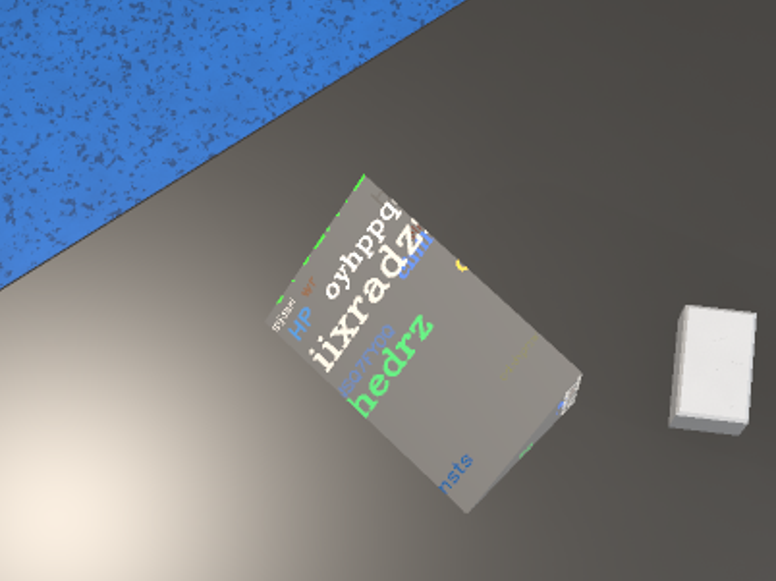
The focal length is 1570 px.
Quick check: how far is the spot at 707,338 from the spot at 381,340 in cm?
14.1 cm.
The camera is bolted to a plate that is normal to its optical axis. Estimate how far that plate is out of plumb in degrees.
73 deg.
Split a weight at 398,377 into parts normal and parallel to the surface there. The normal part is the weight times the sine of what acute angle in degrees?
52 deg.
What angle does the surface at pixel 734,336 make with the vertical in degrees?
90 deg.
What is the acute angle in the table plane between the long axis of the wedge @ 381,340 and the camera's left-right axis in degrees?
45 deg.
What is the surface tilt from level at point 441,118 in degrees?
0 deg.
